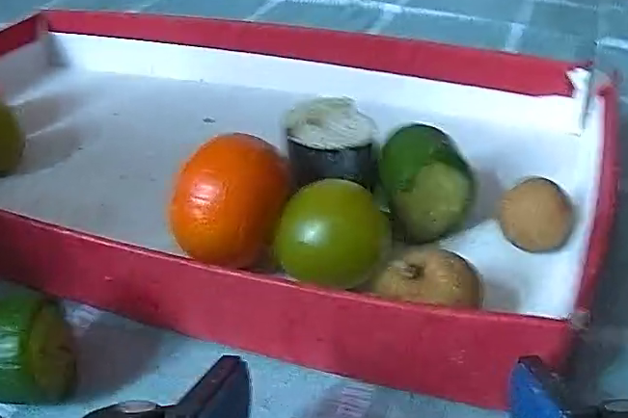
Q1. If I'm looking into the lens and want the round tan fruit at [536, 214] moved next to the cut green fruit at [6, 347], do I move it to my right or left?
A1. right

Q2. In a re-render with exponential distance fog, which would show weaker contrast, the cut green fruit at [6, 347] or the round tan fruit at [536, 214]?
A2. the round tan fruit

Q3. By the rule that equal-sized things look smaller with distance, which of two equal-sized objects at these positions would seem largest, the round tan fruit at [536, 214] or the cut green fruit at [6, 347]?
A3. the cut green fruit

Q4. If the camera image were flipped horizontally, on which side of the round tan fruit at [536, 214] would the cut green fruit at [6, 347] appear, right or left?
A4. right

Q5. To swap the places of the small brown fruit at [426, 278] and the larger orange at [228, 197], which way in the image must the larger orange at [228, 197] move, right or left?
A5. right

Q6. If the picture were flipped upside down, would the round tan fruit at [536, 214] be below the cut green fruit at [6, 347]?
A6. yes

